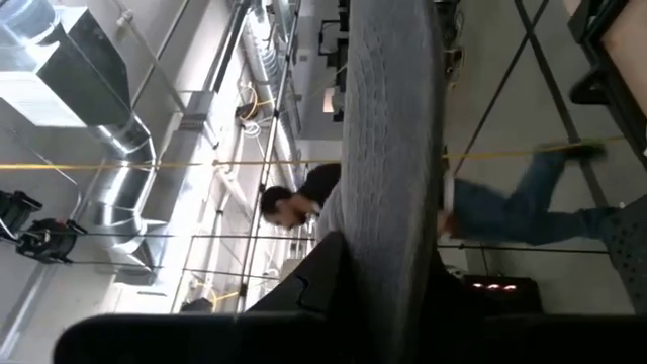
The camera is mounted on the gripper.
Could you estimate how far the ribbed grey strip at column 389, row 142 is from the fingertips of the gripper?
The gap is 1.9 inches.
